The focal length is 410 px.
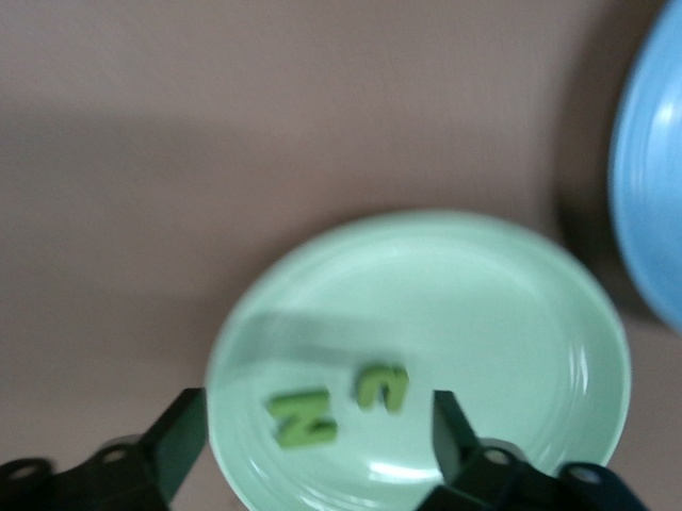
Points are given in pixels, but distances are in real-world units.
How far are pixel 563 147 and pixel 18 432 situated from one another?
12.38 inches

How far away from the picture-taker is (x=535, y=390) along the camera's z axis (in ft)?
0.692

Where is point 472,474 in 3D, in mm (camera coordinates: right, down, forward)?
(31, 52, 99)

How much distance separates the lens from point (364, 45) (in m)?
0.167

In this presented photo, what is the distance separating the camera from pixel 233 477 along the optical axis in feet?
0.664

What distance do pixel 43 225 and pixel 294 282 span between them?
0.120m

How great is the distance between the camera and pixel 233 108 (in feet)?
0.571

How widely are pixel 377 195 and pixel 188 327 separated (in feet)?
0.376

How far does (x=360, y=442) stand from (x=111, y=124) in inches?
7.78

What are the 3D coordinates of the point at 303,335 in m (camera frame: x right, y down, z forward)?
(-0.020, 0.037, 0.201)

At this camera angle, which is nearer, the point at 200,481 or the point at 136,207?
the point at 136,207

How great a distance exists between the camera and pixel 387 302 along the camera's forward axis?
0.643 ft

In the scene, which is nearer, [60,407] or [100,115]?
[100,115]

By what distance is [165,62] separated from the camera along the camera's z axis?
0.168m

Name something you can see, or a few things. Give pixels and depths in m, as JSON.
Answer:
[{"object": "pale green plate", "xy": [500, 318], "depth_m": 0.198}]

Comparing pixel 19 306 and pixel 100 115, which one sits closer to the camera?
pixel 100 115

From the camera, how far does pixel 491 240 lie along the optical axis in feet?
0.574

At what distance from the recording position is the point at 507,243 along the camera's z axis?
0.175 metres
